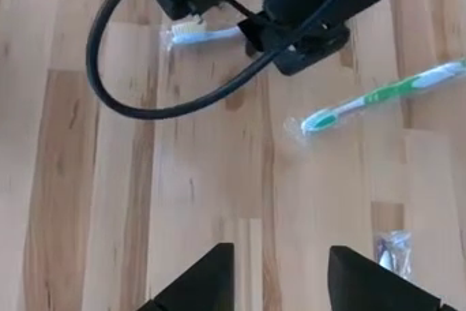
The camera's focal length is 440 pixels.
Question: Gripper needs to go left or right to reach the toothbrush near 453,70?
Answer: Right.

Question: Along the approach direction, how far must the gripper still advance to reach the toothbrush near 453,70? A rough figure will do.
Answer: 33cm.

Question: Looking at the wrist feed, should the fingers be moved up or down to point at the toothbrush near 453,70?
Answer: Up.

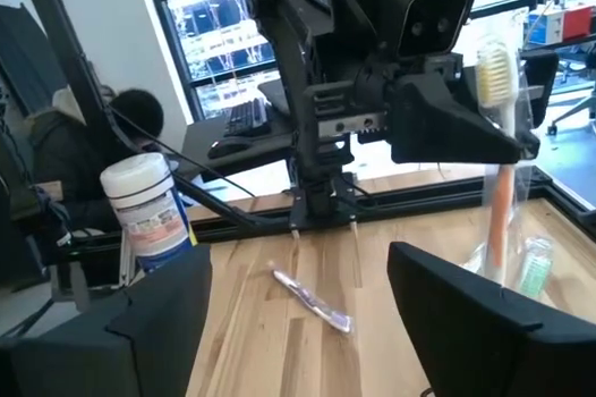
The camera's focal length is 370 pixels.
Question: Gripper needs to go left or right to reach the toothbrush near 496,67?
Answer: Right.

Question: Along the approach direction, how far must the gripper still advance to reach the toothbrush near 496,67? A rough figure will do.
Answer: 10cm.

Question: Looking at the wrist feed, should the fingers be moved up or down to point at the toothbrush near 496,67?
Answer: Up.

